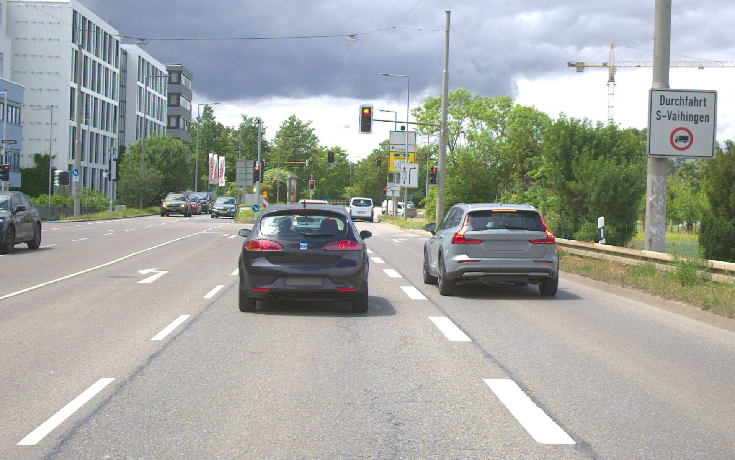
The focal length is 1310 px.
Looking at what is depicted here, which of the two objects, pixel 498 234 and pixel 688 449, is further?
pixel 498 234

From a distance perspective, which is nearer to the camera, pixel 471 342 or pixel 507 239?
pixel 471 342

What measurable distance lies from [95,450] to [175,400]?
211cm

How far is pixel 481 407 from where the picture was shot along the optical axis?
388 inches

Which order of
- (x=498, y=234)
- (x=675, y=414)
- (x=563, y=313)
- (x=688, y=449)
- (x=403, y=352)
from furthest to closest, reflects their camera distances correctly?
(x=498, y=234), (x=563, y=313), (x=403, y=352), (x=675, y=414), (x=688, y=449)

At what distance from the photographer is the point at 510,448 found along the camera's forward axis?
325 inches

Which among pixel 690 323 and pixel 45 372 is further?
pixel 690 323

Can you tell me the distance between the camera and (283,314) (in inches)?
683

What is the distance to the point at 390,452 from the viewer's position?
807cm

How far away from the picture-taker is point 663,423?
9.15 metres

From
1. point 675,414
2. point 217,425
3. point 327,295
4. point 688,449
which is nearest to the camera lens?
point 688,449

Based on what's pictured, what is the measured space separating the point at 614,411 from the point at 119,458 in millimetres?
3840

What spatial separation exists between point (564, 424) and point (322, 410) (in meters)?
1.77

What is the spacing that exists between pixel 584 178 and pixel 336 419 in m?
23.0

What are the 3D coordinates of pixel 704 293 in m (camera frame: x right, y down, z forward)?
(4.69, 0.94, 18.11)

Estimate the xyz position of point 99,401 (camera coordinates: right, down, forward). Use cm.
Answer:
(-200, 131, 989)

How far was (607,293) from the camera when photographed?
2250cm

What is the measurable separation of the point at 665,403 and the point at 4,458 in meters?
5.03

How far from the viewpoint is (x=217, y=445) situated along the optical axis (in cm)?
823

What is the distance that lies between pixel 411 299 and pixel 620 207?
9938 mm

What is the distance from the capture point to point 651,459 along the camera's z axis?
25.9 feet

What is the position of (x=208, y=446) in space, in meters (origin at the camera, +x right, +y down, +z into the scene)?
(-0.98, 1.37, 8.22)

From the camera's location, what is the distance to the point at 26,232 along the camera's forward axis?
1365 inches
